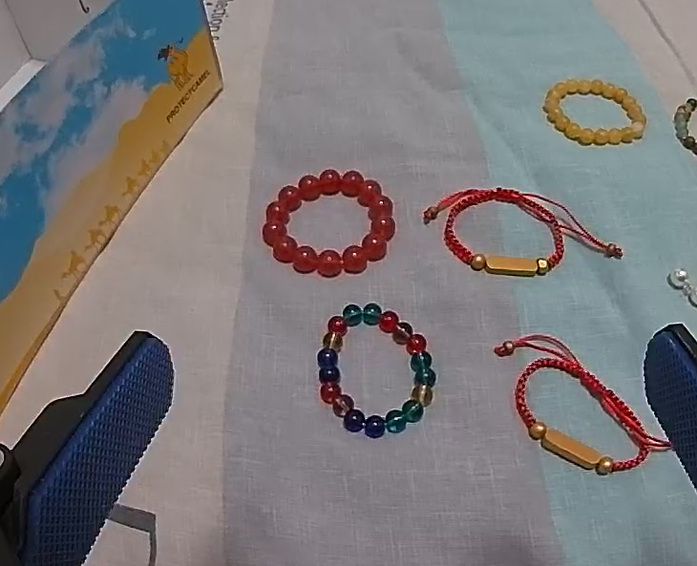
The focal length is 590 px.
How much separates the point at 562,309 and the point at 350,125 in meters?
0.182

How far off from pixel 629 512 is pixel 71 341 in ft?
0.968

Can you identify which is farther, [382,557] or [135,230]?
[135,230]

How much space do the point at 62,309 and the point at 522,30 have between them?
39.7cm

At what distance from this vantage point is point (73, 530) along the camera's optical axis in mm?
77

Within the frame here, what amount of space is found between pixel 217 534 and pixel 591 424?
17.9 cm

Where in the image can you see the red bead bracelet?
(328,221)

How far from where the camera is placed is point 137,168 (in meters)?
0.344

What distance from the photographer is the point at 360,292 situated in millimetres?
310

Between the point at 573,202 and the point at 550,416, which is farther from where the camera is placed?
the point at 573,202

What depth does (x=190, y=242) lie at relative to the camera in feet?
1.093

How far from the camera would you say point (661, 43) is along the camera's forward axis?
41.1 cm

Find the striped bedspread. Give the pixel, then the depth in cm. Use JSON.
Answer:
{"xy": [372, 49], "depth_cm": 42.5}

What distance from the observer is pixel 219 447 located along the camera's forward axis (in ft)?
0.870

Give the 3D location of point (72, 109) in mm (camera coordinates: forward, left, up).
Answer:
(273, 146, 84)

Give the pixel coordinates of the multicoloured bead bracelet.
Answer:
(377, 369)

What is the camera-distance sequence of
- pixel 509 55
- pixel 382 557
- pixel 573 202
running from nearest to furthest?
1. pixel 382 557
2. pixel 573 202
3. pixel 509 55

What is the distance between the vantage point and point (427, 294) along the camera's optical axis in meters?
0.306

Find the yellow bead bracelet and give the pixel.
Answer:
[595,114]

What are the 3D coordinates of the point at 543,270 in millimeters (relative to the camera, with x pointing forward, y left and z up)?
(306, -105, 5)

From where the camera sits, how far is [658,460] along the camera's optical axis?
0.245 metres
